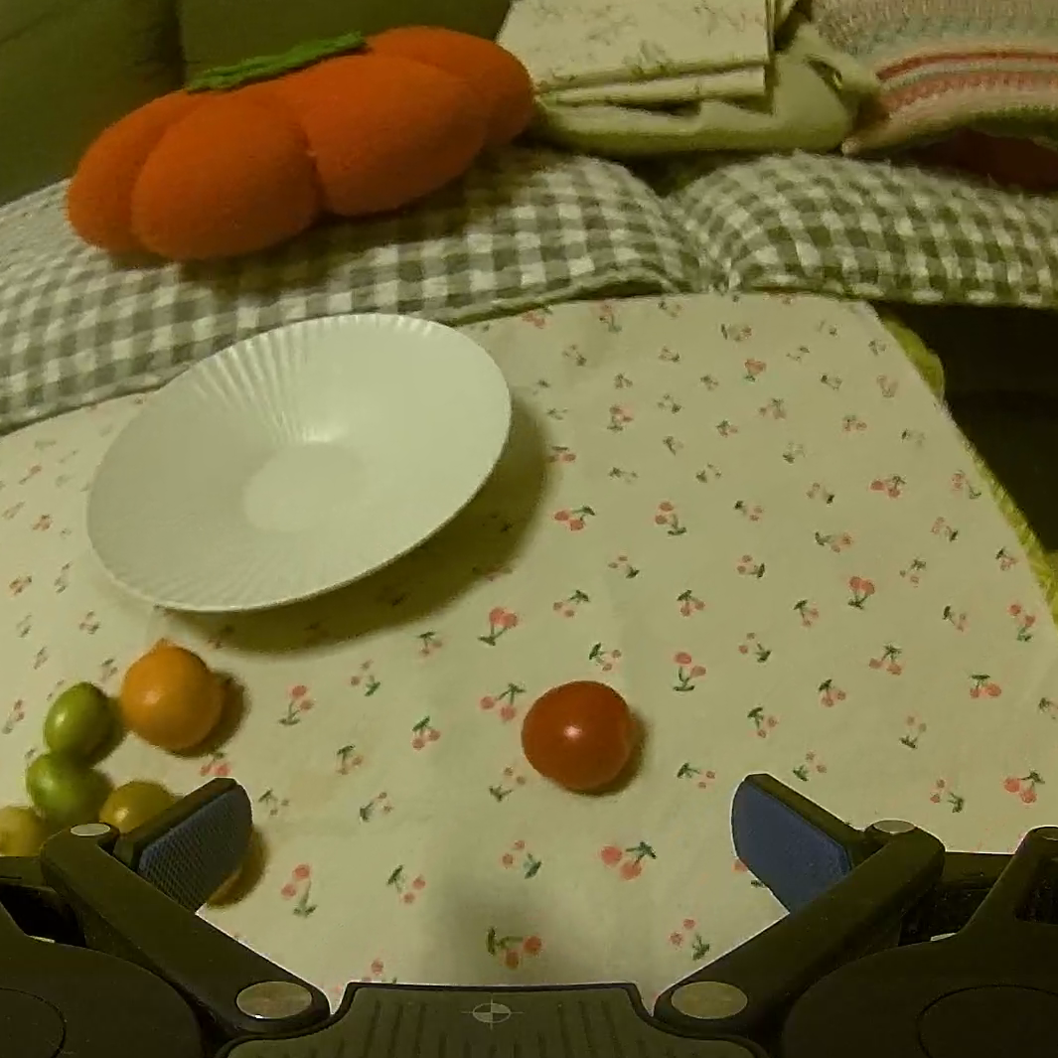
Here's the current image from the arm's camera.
Pushing the red tomato-like fruit at pixel (578, 732) to the plate at pixel (324, 445) moves it, in depth from the camera, farther
In image terms, the vertical direction the red tomato-like fruit at pixel (578, 732) must move to reach the plate at pixel (324, 445) is up.
To reach the tangerine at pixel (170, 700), the red tomato-like fruit at pixel (578, 732) would have to move horizontally in the image, toward the left.
To place the red tomato-like fruit at pixel (578, 732) at the plate at pixel (324, 445), the robot would have to move it horizontally to the left in the image.
The depth of the tangerine relative to the plate at pixel (324, 445), from the camera's perspective: closer.
Sliding the plate at pixel (324, 445) over to the tangerine would move it in the image in this vertical direction: down.
